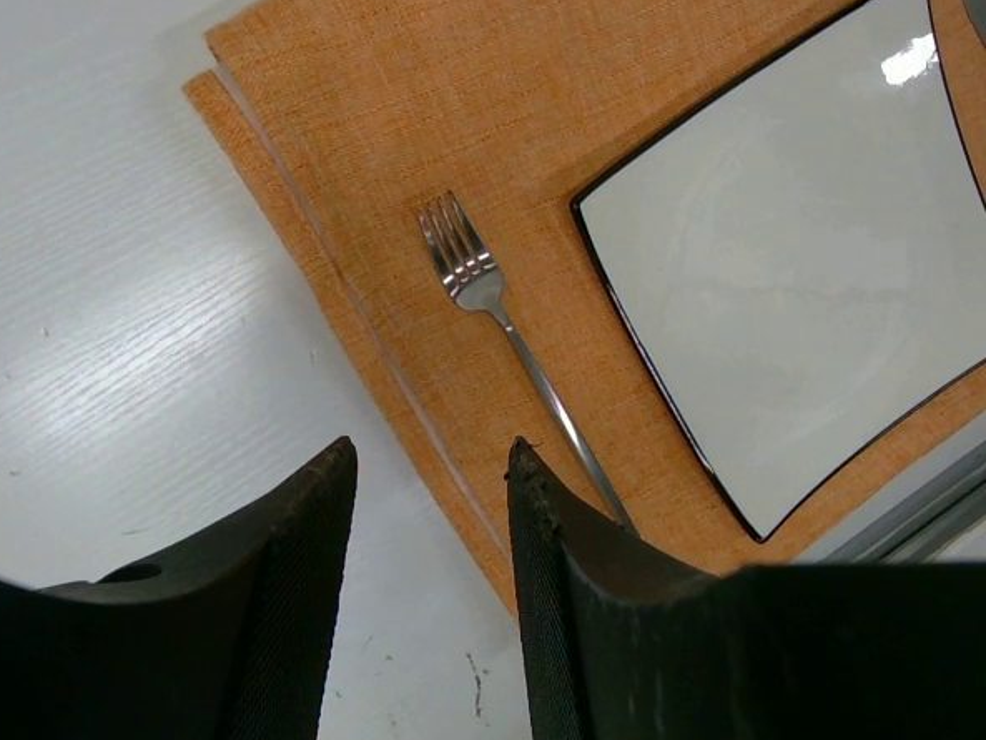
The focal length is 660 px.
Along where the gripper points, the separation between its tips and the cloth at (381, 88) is 18.8 cm.
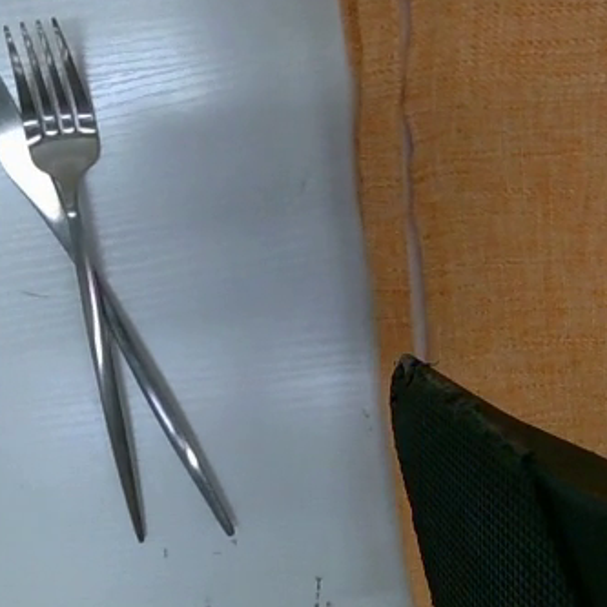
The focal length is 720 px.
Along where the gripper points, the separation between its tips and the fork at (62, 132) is 13.1 cm.
